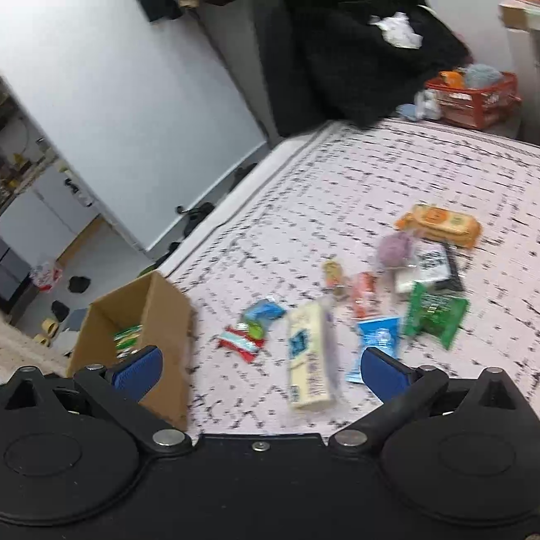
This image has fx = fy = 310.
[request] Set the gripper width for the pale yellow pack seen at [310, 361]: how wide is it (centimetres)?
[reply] 4.7
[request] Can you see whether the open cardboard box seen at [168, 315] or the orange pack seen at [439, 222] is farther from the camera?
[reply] open cardboard box
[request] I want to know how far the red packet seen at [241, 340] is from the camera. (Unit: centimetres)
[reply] 35.5
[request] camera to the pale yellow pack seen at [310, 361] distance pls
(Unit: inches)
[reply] 10.8
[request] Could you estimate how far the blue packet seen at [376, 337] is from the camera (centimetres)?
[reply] 25.9
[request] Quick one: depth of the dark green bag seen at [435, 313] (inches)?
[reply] 9.3
